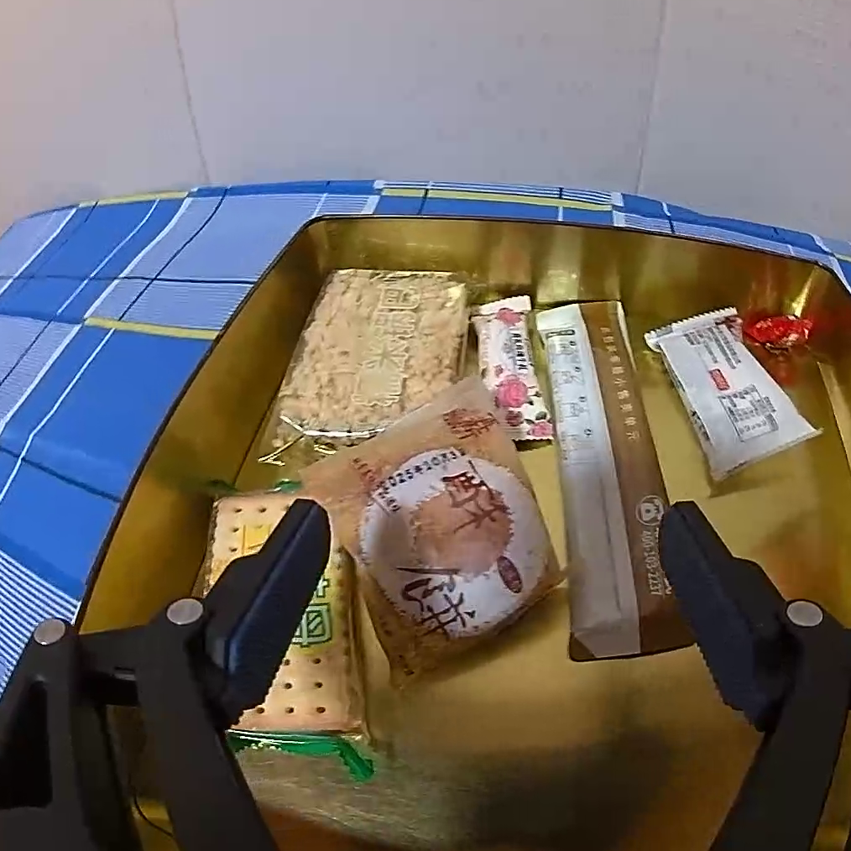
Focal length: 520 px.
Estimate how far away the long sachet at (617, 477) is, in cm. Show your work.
Physical size ≈ 3.9 cm
Endpoints: (559, 487), (662, 471)
Size in pixels = sqrt((662 - 559)^2 + (487 - 471)^2) = 104 px
Depth = focal length * physical size / size in pixels = 520 * 3.9 / 104 = 19.5 cm
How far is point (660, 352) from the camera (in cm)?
24.0
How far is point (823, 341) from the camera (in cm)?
23.0
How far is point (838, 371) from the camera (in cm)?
21.7
